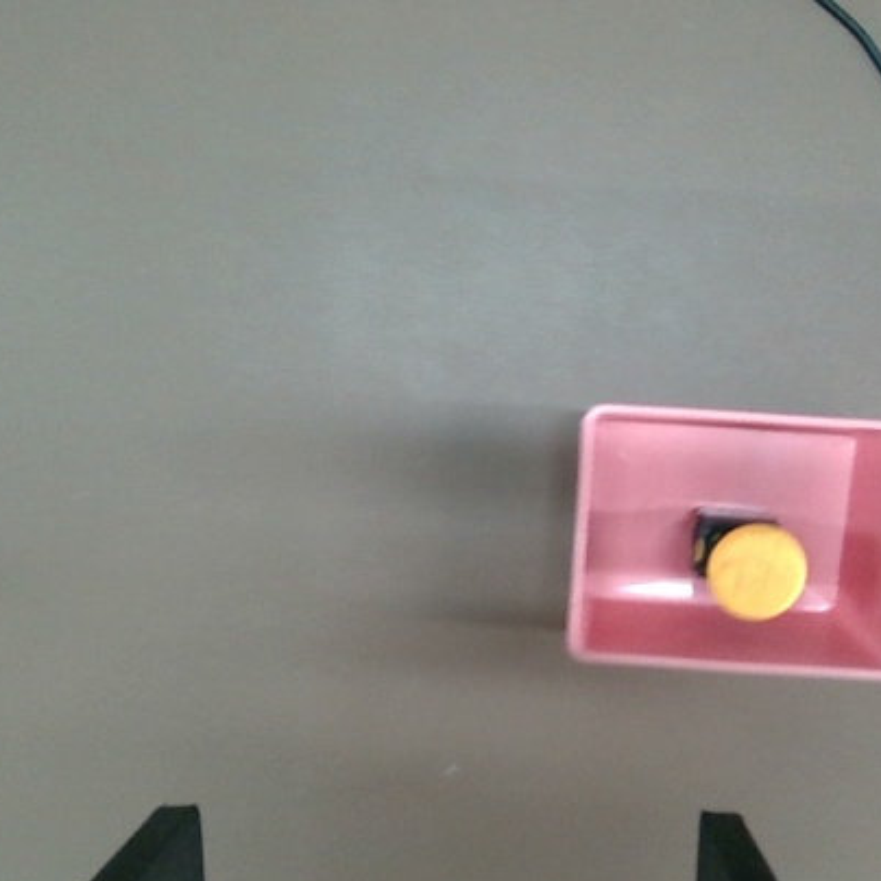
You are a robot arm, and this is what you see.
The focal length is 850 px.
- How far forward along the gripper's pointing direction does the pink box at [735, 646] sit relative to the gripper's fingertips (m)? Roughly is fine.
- 0.22 metres
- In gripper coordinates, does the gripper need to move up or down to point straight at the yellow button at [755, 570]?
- up
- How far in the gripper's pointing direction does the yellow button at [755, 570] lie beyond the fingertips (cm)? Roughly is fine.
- 18 centimetres
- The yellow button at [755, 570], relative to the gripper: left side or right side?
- right
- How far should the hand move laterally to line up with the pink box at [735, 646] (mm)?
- right 113 millimetres
